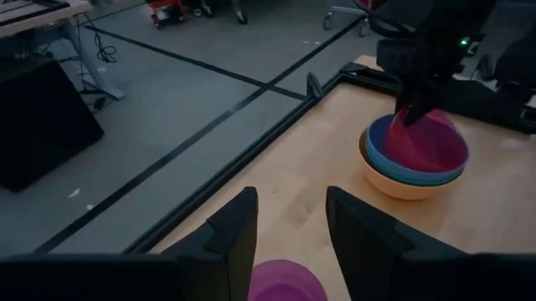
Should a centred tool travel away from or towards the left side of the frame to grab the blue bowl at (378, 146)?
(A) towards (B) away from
B
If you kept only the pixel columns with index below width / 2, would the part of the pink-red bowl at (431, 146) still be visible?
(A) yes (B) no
B
